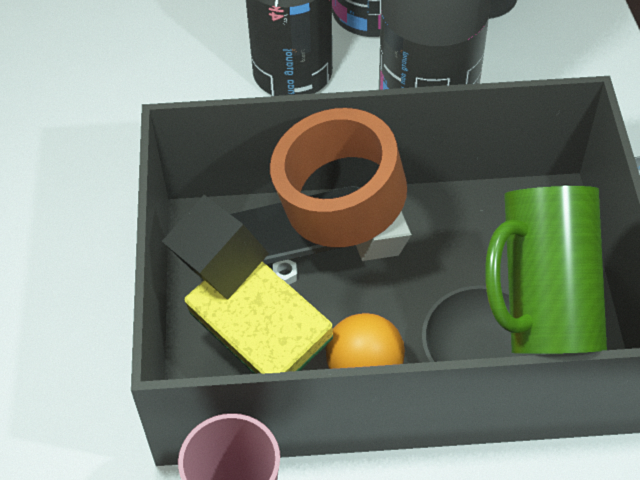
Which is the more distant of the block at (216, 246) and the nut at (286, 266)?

The nut

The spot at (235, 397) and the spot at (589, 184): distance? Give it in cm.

Approx. 38.8 cm

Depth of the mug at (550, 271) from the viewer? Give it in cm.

Approx. 75.8 cm

